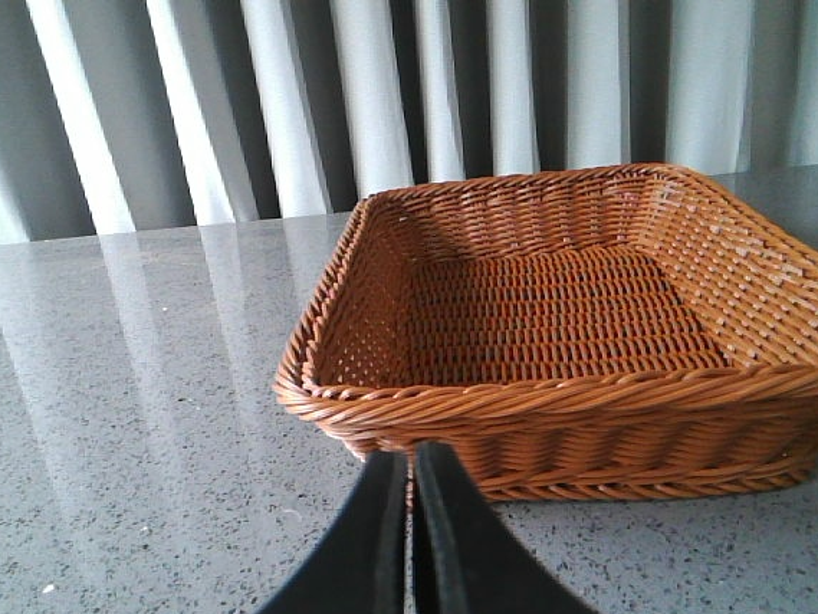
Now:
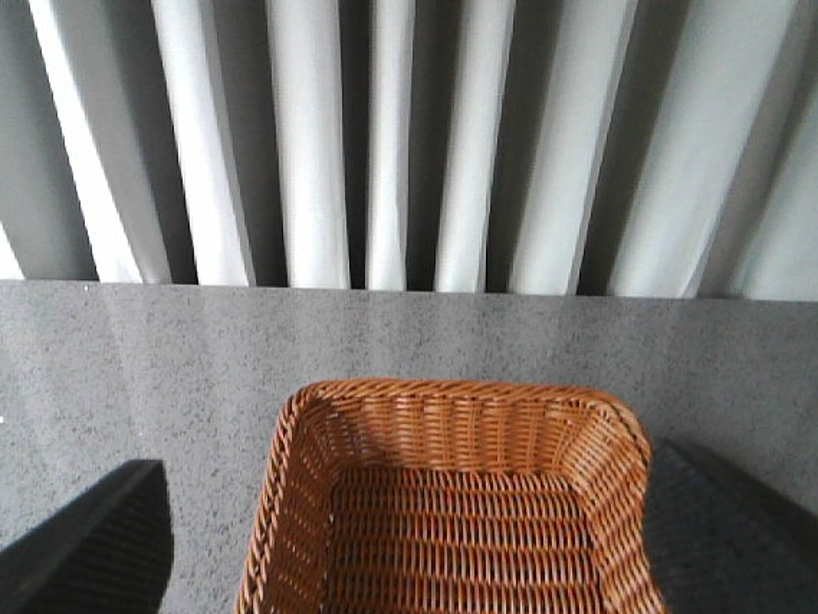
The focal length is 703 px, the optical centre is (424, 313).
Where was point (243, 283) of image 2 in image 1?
[321, 211]
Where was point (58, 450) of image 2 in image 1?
[167, 297]
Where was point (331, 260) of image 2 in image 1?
[397, 178]
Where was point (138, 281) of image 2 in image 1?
[231, 220]
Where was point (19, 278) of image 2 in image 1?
[131, 230]
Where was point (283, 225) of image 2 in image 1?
[353, 152]
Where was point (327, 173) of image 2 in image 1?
[385, 87]
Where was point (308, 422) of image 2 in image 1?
[381, 216]
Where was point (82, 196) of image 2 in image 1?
[182, 140]
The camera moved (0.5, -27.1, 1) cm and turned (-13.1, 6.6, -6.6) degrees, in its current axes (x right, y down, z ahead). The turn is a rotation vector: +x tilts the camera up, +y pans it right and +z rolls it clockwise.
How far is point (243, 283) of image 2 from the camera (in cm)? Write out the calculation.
In image 1: (321, 211)
Lens distortion: small
Corrected for the turn = (321, 211) rotated by (13.1, -6.6, 6.6) degrees = (250, 16)
Parallax in y = 16 − 283 = -267 px
Pixels from centre = 16 − 313 = -297 px
Depth = (focal length × move down − pixels from centre × move ahead) ÷ parallax = (703 × (-27.1) − (-297) × 1) ÷ (-267) = (-19051.3 − (-297)) ÷ (-267) = -18754.3 ÷ (-267) = 70.2 cm
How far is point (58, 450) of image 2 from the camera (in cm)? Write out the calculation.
In image 1: (167, 297)
Lens distortion: small
Corrected for the turn = (167, 297) rotated by (13.1, -6.6, 6.6) degrees = (72, 90)
Parallax in y = 90 − 450 = -360 px
Pixels from centre = 90 − 313 = -223 px
Depth = (focal length × move down − pixels from centre × move ahead) ÷ parallax = (703 × (-27.1) − (-223) × 1) ÷ (-360) = (-19051.3 − (-223)) ÷ (-360) = -18828.3 ÷ (-360) = 52.3 cm
